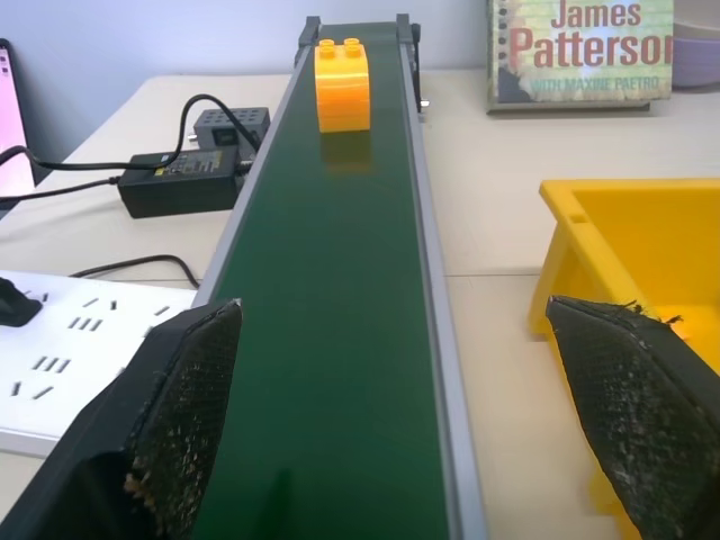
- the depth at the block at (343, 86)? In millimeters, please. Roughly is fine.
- Approximately 263mm.
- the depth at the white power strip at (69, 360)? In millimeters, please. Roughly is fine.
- Approximately 207mm.
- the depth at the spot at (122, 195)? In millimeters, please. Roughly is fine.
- Approximately 335mm.
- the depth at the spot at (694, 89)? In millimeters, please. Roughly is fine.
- Approximately 496mm.
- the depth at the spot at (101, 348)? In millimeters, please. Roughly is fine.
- Approximately 211mm.
